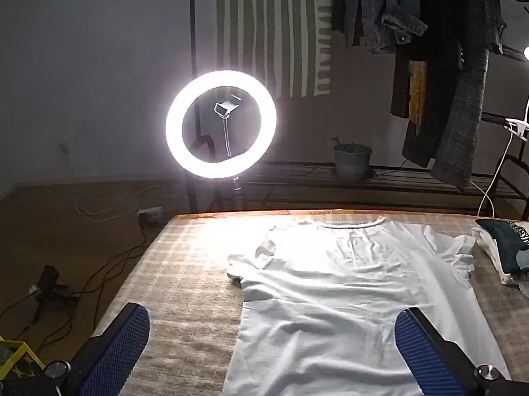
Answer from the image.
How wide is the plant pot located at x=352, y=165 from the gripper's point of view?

0.133 metres

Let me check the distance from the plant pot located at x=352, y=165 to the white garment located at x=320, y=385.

0.894 metres

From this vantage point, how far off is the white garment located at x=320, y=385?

0.332 metres

